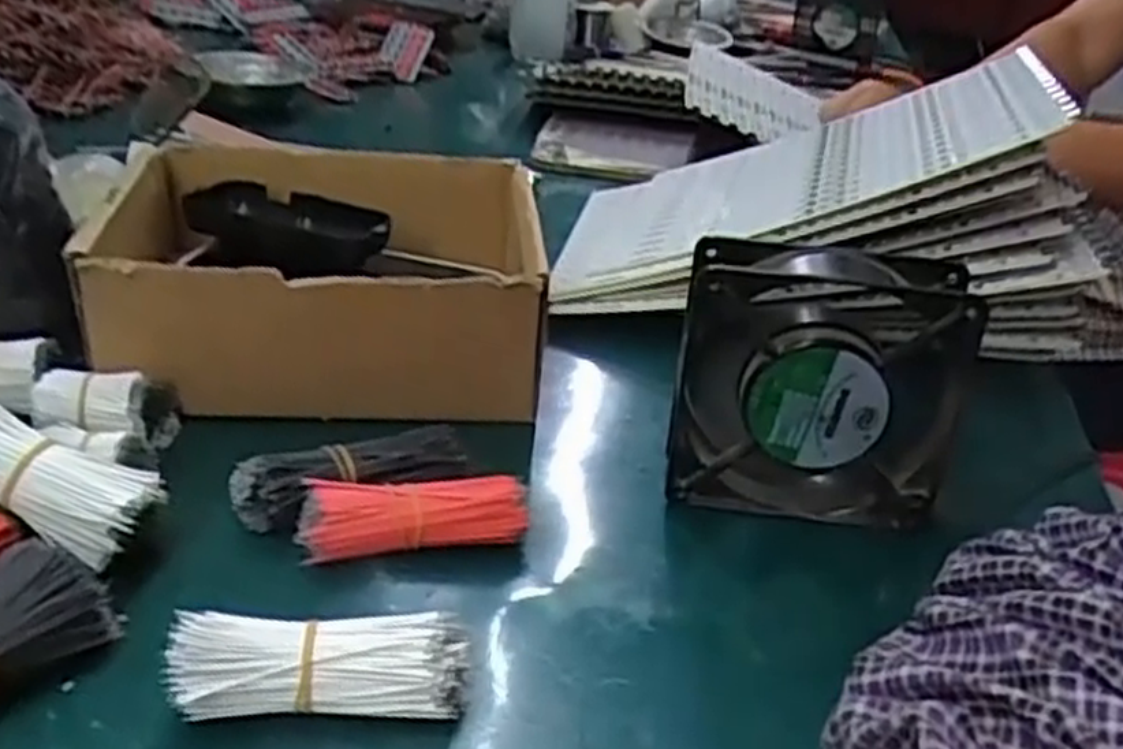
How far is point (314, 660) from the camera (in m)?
0.341
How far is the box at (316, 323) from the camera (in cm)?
56.9
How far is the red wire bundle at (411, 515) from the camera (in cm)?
43.6
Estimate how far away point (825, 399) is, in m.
0.444
